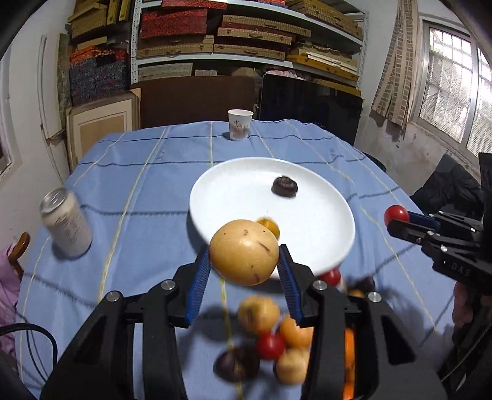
> From the yellow-orange round fruit near (243, 249), which vertical direction in the image leads to the paper cup near (240, 118)? Say up or down.
Up
> quick one: does the white oval plate near (315, 221) move right or left to get to the paper cup near (240, 118)?
Left
> If the fingers spread to 2 cm, is the yellow-orange round fruit near (243, 249) too wide for them? Reply YES or NO.
YES
> To get to the yellow-orange round fruit near (243, 249), which way along the depth axis does the white oval plate near (315, 221) move, closer to the camera or farther from it?
Closer
> Which way does the paper cup near (240, 118) need to move relative to the camera to reach the wrinkled dark-purple round fruit near (284, 186), farther or closer?
Closer
> Answer down or up: on screen, which way is the yellow-orange round fruit near (243, 249) from the wrinkled dark-purple round fruit near (284, 186)?
Down
> If the white oval plate near (315, 221) were slid to the paper cup near (240, 118), which way would it move in the image, down or up?
Up
